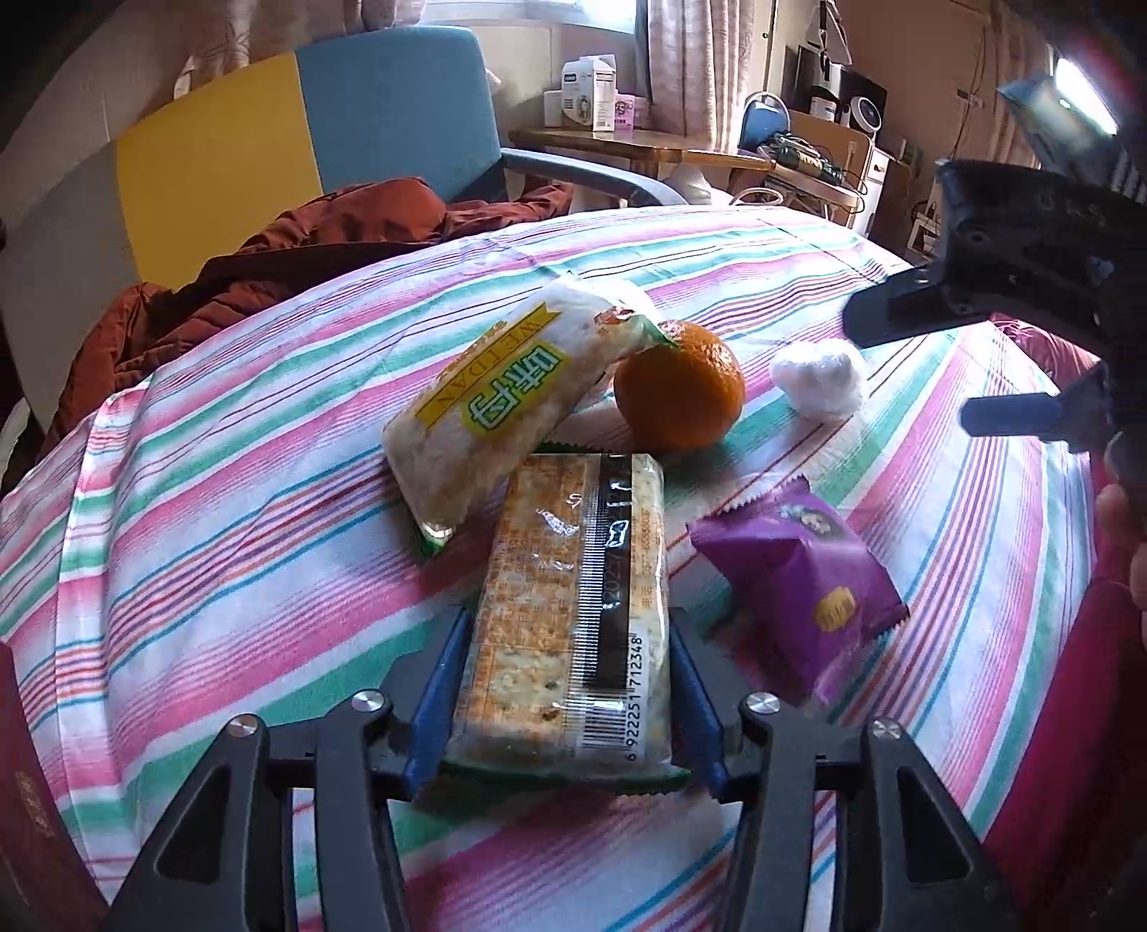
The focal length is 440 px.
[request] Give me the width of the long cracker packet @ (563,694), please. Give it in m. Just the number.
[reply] 0.046
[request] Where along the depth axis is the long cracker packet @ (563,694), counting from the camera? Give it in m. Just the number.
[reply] 0.090
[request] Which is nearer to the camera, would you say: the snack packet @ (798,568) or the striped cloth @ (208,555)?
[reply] snack packet
